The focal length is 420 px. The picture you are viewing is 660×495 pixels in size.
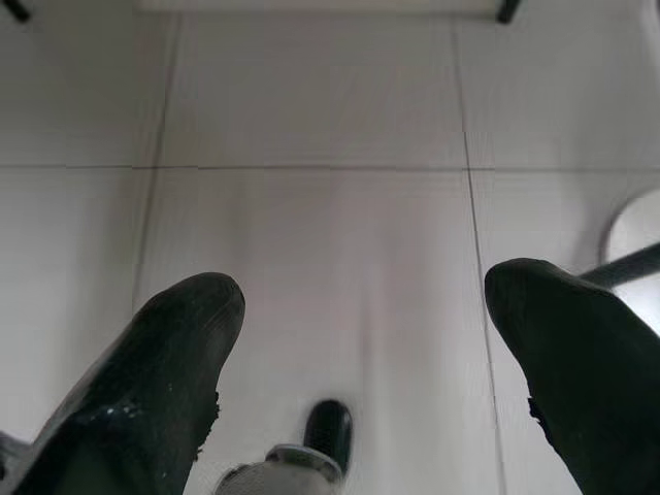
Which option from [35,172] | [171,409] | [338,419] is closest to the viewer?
[171,409]

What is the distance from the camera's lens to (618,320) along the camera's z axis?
0.220 ft

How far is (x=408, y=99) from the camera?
0.842 meters

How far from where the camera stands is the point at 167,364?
0.213 feet

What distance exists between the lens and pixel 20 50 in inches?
35.47

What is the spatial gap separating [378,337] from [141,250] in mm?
442

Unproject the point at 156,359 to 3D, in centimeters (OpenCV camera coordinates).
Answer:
(-2.6, 1.8, 6.4)

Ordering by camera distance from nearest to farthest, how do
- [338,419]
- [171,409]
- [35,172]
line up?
[171,409] < [338,419] < [35,172]

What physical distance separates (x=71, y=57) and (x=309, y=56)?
19.95 inches

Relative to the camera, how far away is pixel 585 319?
0.069 meters

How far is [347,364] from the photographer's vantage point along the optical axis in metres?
0.638

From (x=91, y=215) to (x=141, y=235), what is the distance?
0.393 ft

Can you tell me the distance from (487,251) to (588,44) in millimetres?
558

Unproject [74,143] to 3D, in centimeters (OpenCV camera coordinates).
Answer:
(-50.7, -19.0, 83.9)

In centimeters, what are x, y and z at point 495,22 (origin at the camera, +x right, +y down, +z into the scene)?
(36.9, -47.6, 91.9)

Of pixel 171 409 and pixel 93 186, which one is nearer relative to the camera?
pixel 171 409

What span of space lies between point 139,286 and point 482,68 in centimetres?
79.1

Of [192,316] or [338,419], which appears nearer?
[192,316]

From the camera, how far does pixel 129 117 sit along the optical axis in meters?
0.846

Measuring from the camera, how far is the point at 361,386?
24.68 inches

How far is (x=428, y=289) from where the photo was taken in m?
0.679

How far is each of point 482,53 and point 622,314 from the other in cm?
95.4
